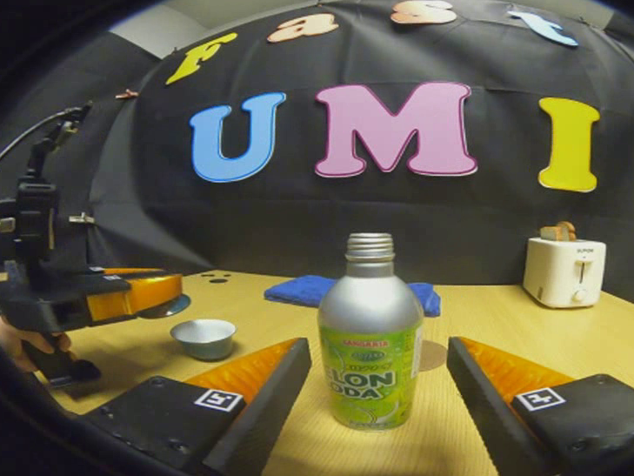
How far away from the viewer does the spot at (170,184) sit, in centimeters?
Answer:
About 70.7 centimeters.
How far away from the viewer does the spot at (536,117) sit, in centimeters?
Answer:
About 43.2 centimeters.
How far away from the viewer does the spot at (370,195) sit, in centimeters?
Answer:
About 60.9 centimeters.
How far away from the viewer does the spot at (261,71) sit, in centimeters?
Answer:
About 63.5 centimeters.
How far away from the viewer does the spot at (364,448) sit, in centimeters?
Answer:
About 14.6 centimeters.
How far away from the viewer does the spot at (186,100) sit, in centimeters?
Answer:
About 68.5 centimeters.
